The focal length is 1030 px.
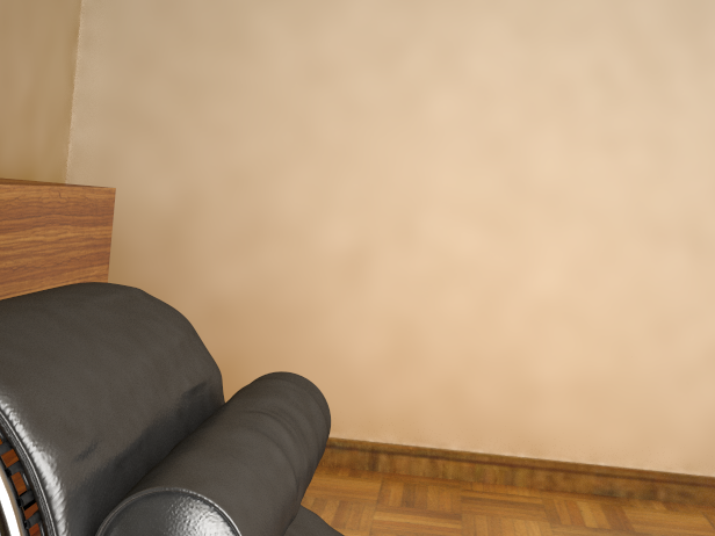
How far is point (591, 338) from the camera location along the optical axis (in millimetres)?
3466

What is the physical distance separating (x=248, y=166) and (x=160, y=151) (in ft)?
1.03

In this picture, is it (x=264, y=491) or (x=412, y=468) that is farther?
(x=412, y=468)

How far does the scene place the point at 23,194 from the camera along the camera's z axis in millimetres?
2170

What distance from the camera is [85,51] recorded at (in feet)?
11.6

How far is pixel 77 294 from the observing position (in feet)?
3.97

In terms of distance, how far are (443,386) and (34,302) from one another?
2521 mm

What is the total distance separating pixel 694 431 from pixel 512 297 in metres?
0.75

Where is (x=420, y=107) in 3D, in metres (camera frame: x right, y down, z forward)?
(0.22, -0.55, 3.46)

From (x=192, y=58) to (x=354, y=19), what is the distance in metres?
0.58

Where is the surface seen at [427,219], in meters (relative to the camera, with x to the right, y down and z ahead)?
(0.24, -0.16, 3.49)

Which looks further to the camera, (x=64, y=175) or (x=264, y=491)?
(x=64, y=175)

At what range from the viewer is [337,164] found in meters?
3.50

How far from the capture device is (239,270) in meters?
3.55

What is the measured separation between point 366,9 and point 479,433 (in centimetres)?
149

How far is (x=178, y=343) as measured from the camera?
1.25m

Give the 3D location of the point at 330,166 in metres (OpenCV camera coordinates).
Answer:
(-0.09, -0.35, 3.50)

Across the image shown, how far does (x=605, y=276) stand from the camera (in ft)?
11.3

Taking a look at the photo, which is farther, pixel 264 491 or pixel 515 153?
pixel 515 153

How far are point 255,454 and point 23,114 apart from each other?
2.48 meters

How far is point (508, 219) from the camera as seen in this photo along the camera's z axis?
11.4ft
